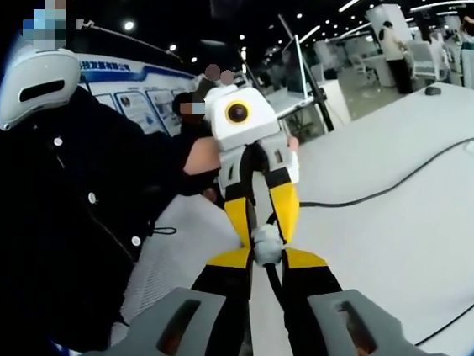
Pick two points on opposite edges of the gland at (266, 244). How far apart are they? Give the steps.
Physical size ≈ 1.9 cm
Edges: (254, 246), (282, 242)
Apparent size = √((282 - 254)² + (246 - 242)²) = 28 px
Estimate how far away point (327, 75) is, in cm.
461.2
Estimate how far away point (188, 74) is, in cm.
367.5
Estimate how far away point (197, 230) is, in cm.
32.9
